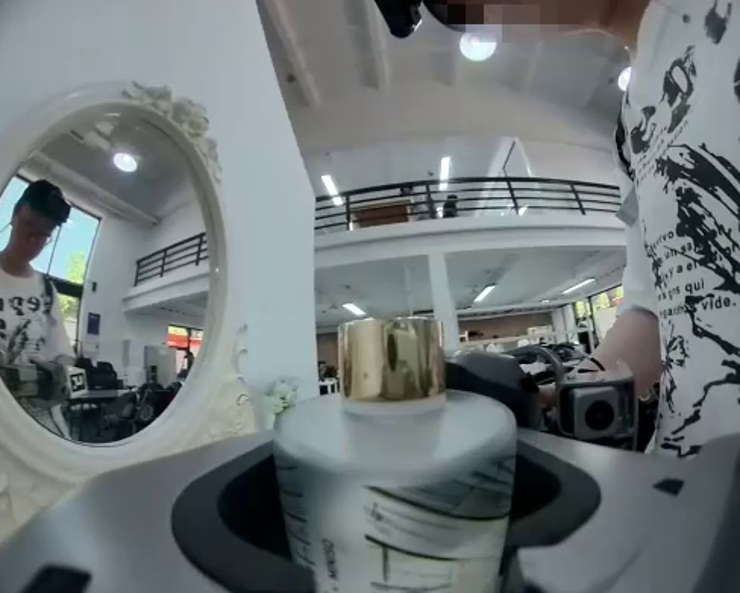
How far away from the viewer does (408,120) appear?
384.8 cm

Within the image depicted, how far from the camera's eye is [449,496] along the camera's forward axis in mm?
46

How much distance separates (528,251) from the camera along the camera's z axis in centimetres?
298.9

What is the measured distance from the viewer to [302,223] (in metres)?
1.144

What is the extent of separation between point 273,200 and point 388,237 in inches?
100.32

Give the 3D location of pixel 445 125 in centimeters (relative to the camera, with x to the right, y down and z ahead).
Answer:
(137.5, -338.4, 379.7)

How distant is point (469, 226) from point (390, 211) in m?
1.293

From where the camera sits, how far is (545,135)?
11.345 ft

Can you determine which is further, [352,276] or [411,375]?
[352,276]

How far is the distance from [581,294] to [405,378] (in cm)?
659.7

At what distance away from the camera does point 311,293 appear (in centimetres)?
117.9

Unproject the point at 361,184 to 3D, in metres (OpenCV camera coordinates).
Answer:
(-0.204, -2.375, 4.641)

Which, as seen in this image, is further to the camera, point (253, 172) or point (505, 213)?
point (505, 213)

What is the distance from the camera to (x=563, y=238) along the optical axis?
274.5cm

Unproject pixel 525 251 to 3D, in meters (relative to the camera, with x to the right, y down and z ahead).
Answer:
(2.321, -0.730, 2.986)

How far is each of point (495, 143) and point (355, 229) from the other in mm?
3508

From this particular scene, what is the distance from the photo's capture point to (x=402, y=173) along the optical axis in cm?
446.6

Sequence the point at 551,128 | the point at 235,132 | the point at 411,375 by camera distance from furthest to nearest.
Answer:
1. the point at 551,128
2. the point at 235,132
3. the point at 411,375

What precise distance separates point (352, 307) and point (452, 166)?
12.754 feet

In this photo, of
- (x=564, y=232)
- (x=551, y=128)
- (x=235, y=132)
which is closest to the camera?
(x=235, y=132)

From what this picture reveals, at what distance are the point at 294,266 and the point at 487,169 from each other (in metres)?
5.046

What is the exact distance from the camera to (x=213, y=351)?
44.5cm

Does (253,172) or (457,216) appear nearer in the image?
(253,172)
